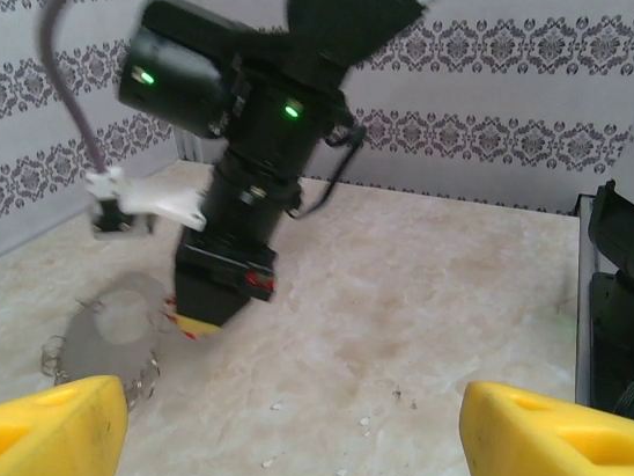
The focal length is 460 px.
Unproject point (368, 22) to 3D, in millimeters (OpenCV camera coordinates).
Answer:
(26, -110, 232)

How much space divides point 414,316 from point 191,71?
1.071 ft

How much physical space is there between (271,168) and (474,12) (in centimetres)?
49.6

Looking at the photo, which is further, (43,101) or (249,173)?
(43,101)

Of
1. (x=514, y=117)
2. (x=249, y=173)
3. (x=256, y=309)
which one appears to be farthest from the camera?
(x=514, y=117)

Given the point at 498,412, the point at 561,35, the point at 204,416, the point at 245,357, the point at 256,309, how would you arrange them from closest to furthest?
the point at 498,412
the point at 204,416
the point at 245,357
the point at 256,309
the point at 561,35

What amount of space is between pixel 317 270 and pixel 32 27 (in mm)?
558

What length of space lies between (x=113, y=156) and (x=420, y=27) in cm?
56.7

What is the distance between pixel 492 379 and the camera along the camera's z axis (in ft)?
1.29

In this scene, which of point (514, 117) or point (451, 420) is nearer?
point (451, 420)

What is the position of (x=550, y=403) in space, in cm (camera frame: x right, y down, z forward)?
(4.1, 2.9, 8.1)

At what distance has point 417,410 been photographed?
0.37 meters

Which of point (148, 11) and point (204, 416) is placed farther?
point (204, 416)

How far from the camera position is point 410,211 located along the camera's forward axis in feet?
2.18

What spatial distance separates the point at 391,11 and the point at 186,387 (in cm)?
33.8

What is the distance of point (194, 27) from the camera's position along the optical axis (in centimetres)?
24.7

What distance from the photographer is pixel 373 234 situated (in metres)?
0.61

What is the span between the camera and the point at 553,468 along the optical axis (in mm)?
66

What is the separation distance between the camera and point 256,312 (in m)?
0.49

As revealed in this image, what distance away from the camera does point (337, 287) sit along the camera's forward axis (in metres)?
0.52

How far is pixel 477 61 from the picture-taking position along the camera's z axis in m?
0.65

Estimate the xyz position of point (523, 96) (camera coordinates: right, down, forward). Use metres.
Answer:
(0.287, -0.197, 0.647)

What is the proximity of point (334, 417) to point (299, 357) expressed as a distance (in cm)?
7.4
